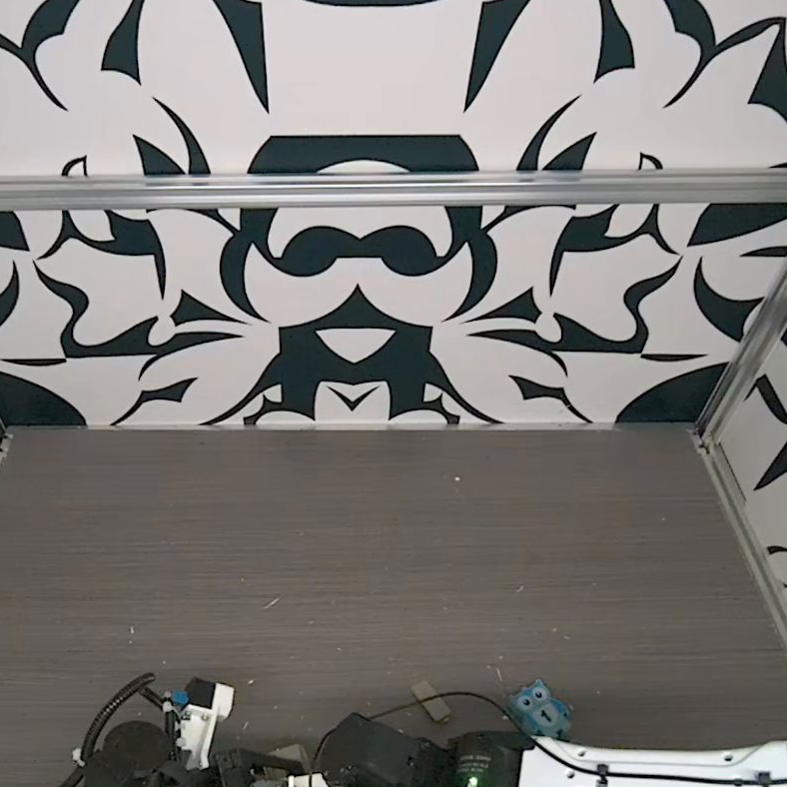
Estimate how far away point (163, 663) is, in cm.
96.6
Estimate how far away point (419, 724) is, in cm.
92.9
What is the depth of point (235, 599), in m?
1.041
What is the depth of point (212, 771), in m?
0.725
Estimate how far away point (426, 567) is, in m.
1.055
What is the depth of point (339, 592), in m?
1.044
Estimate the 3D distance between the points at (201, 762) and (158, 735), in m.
0.083
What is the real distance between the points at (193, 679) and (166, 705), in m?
0.040
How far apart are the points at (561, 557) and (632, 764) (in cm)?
56.9
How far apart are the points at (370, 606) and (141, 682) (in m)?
0.436
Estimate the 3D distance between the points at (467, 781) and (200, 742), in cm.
29.6
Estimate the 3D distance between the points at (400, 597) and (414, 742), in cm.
44.3
